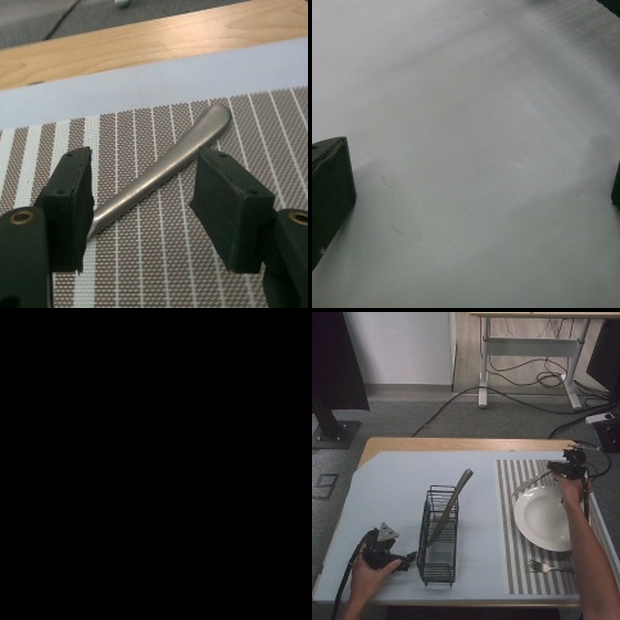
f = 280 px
<question>depth of the spot at (24, 88)
(Unit: inches)</question>
<answer>Approx. 8.9 in</answer>
<question>Can you tell how far the spot at (67, 73) is from the camera? (Unit: inches)</question>
<answer>Approx. 10.1 in</answer>
<question>Tell me the distance from the viewpoint to the handle @ (170, 171). (Unit: inches)</question>
<answer>Approx. 6.6 in</answer>
<question>Can you see whether the spot at (211, 272) or the spot at (247, 103) is farther from the camera?</question>
<answer>The spot at (247, 103)</answer>
<question>Is the separation between the spot at (27, 136) and the camera under 5.6 in?</question>
<answer>No</answer>
<question>The spot at (24, 88) from the spot at (27, 136), distance? (Unit: inches)</question>
<answer>Approx. 2.1 in</answer>
<question>Distance, the spot at (211, 272) to the handle @ (170, 171)? (Unit: inches)</question>
<answer>Approx. 2.3 in</answer>
